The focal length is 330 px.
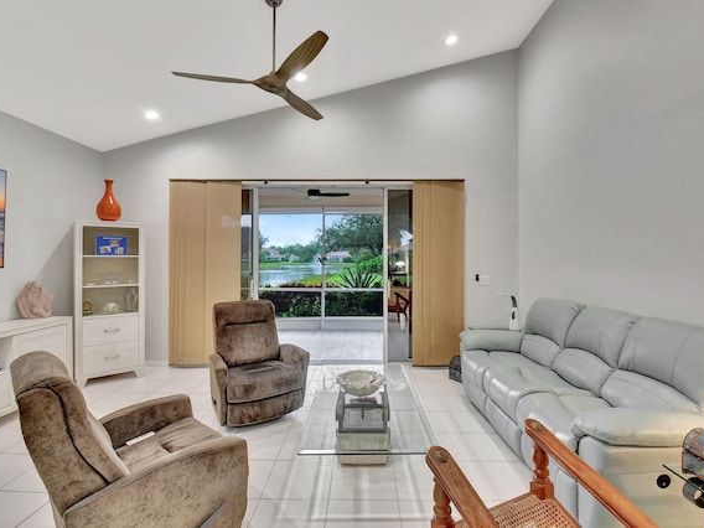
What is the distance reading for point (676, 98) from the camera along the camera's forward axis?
207cm

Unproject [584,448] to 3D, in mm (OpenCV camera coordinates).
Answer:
(1134, 897, 1589)

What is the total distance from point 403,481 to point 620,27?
370 cm

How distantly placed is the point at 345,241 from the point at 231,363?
12.6ft

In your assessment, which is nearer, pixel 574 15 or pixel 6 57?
pixel 6 57

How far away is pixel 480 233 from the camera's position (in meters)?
4.21

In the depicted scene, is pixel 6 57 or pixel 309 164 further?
pixel 309 164

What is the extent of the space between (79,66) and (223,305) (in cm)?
234

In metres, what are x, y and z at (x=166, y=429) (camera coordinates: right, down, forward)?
(-1.07, 0.95, 1.94)

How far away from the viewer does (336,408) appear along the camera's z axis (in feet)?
7.77

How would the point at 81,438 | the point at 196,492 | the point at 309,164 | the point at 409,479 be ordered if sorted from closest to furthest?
1. the point at 81,438
2. the point at 196,492
3. the point at 409,479
4. the point at 309,164

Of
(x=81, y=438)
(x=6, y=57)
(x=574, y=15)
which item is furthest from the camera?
(x=574, y=15)

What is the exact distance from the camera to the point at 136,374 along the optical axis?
13.3 ft

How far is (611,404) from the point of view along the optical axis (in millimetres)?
2042

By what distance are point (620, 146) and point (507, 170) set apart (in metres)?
1.67

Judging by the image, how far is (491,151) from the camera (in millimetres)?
4179

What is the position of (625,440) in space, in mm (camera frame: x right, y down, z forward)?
(1225, 791, 1455)

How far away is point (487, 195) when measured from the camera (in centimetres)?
419

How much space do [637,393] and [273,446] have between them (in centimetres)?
243

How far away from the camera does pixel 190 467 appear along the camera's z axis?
1390mm

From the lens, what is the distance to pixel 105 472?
4.05 feet

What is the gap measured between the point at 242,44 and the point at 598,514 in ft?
13.2
